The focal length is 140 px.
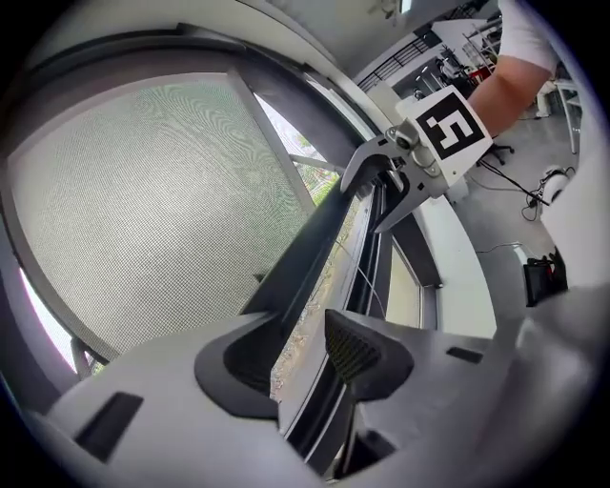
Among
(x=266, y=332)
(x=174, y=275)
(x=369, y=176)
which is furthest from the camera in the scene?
(x=174, y=275)

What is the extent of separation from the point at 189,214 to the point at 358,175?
38.0 centimetres

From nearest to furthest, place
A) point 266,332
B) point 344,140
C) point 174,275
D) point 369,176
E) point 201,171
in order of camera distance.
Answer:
point 266,332 < point 369,176 < point 174,275 < point 201,171 < point 344,140

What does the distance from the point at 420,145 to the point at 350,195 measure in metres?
0.116

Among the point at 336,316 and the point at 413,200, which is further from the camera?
the point at 413,200

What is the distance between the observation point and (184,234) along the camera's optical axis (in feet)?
0.943

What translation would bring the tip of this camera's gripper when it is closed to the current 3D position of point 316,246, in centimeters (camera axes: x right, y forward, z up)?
(0.5, 2.8, 4.9)

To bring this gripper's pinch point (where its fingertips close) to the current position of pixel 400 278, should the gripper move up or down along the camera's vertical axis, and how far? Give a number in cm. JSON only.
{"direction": "down", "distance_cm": 13.2}

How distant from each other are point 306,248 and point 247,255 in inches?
13.26

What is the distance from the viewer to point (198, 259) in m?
0.310

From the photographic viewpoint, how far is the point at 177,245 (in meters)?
0.274

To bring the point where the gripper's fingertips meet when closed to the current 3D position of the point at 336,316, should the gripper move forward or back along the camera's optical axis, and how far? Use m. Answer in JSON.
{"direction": "back", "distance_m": 0.026}

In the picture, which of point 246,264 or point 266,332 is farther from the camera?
point 246,264

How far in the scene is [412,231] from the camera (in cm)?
54.8

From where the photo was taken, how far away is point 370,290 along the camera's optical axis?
0.629 feet

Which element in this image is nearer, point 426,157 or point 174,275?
point 426,157

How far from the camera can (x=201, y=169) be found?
32.0 cm

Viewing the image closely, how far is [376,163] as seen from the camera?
175 millimetres

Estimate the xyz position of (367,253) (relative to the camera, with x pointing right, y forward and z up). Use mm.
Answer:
(113, 241, -19)

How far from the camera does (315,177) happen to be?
567 mm

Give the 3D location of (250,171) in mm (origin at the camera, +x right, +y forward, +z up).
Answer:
(-182, 445, 243)

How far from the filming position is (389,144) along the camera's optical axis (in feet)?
0.482

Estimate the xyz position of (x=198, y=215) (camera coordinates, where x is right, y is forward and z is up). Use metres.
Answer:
(-0.267, 0.317, 0.067)

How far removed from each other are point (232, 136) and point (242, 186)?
0.604ft

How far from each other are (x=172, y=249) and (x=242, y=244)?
18.8 cm

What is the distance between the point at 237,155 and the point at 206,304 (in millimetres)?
457

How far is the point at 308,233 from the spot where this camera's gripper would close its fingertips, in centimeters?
6.7
